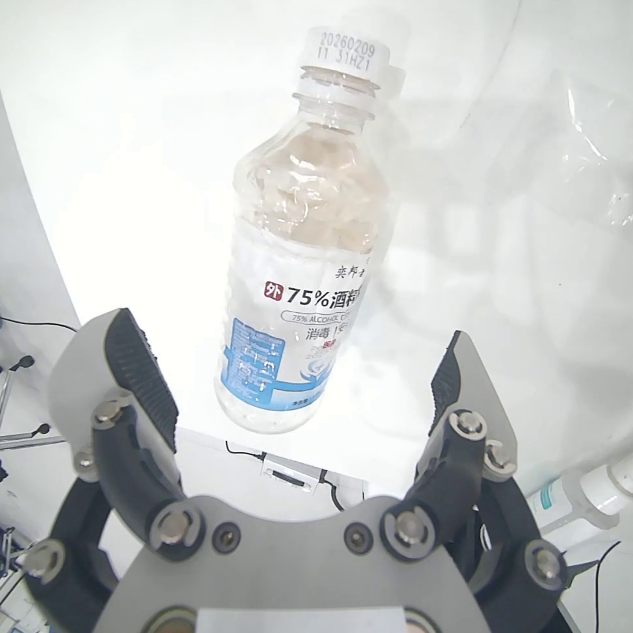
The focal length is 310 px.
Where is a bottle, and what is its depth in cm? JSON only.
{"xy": [308, 233], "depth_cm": 11.3}
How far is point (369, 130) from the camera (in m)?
0.140
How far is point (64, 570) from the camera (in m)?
0.060
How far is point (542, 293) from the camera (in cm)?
15.5
